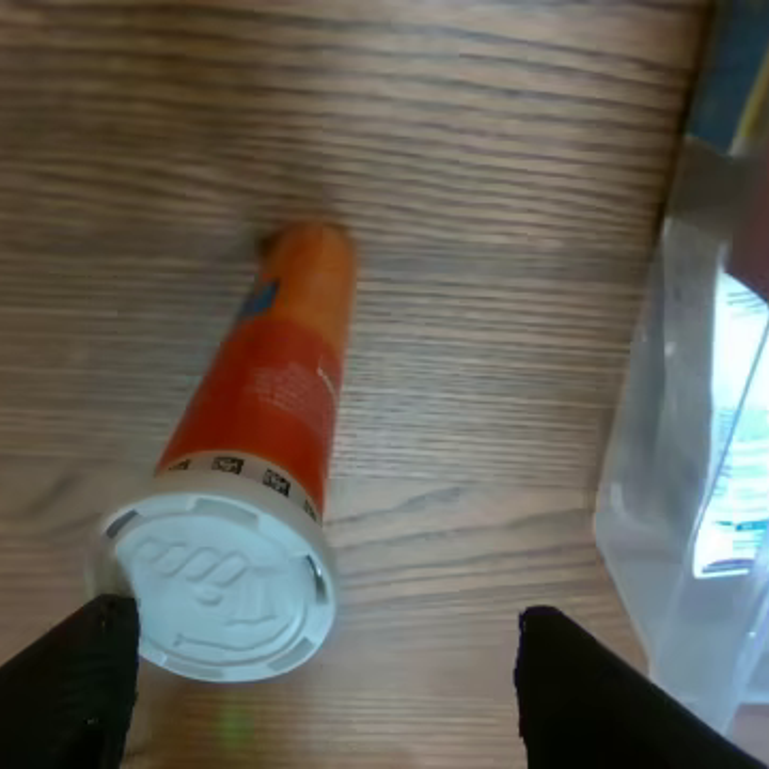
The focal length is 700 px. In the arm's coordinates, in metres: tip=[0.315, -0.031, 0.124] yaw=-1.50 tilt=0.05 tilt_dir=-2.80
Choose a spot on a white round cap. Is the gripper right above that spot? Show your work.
White round cap: at (221, 547)
Where the gripper would land: (318, 630)
Offset right in the picture: about -0.013 m
Offset up in the picture: about 0.015 m
Picture right, in the arm's axes = (cos(yaw), sin(yaw)) = (cos(-1.50), sin(-1.50)) = (0.071, -0.997)
Picture up, in the arm's axes = (-sin(yaw), cos(yaw)) = (0.997, 0.071)
Move = offset right * picture right + offset up * picture up = -0.013 * (0.071, -0.997) + 0.015 * (0.997, 0.071) = (0.014, 0.014) m
Goal = tip + move = (0.315, -0.031) + (0.014, 0.014) = (0.329, -0.017) m
Length of the move = sqrt(0.014^2 + 0.014^2) = 0.01980 m
Lined up (within 0.02 m)? 0.01980 < 0.02, so yes
